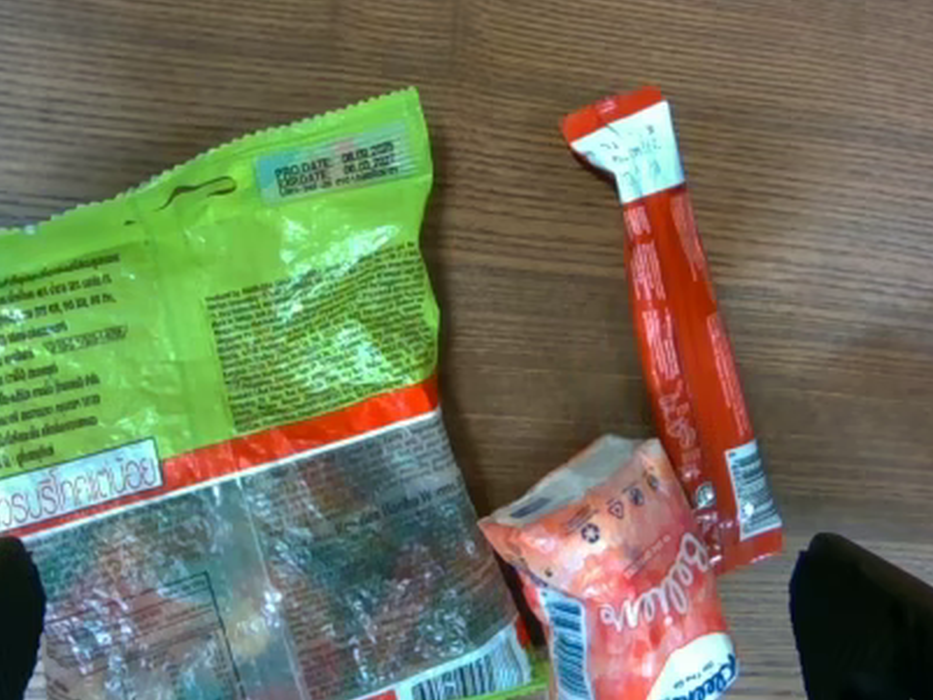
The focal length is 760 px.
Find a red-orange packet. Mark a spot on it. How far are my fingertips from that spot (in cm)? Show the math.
Where the fingertips would meet: pixel (414, 578), depth ≈ 9.5 cm
Red-orange packet: pixel (617, 131), depth ≈ 22.1 cm
Ahead = object depth - fingertip depth = 22.1 - 9.5 = 12.6 cm
Right of the fingertips ≈ 5.8 cm
Down from the fingertips ≈ -8.6 cm
Straight-line distance = sqrt(ahead^2 + right^2 + down^2) = sqrt(12.6^2 + 5.8^2 + (-8.6)^2) = 16.3 cm
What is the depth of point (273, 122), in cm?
21.8
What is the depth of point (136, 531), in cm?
18.3
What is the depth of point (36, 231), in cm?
18.3
